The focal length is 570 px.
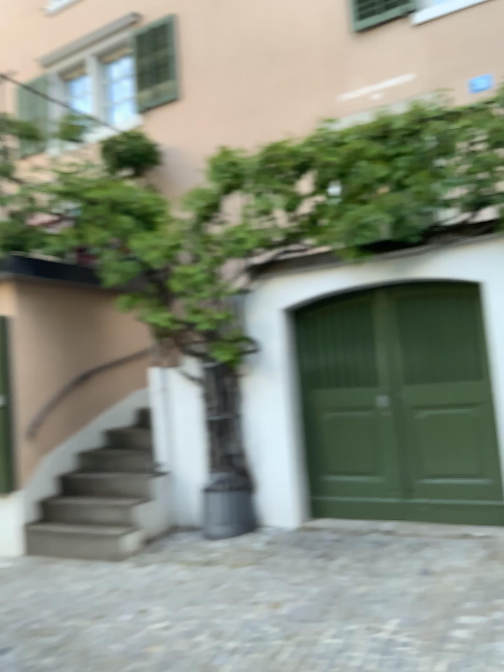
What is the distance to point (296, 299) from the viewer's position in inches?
189

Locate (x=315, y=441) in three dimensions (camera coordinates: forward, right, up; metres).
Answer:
(4.86, 0.55, -0.96)

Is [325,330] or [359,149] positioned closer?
[359,149]

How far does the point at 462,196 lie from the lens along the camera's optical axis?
13.1 feet

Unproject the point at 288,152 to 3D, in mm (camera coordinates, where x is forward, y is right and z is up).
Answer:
(4703, 314, 1461)

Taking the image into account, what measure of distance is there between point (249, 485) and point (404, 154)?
3.00 metres

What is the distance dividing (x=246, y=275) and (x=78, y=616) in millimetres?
2872

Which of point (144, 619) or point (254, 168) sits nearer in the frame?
point (144, 619)

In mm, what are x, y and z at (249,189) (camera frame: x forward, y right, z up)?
(4805, -12, 1182)

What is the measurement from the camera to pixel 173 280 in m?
4.97

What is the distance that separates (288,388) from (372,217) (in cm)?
159

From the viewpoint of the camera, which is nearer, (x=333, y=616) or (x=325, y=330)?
(x=333, y=616)

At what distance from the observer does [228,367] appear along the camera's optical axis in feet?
16.4

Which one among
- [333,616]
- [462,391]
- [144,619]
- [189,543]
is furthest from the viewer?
[189,543]

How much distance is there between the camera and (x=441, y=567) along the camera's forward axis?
3547mm

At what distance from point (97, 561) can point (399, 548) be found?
2409mm

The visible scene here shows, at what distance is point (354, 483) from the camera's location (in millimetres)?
4672

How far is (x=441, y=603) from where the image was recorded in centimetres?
311

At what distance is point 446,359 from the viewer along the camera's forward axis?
14.4 ft

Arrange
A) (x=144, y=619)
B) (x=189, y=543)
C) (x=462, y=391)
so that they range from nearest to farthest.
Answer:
(x=144, y=619)
(x=462, y=391)
(x=189, y=543)

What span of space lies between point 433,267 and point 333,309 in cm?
92

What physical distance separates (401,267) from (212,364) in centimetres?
179

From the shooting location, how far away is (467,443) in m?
4.26
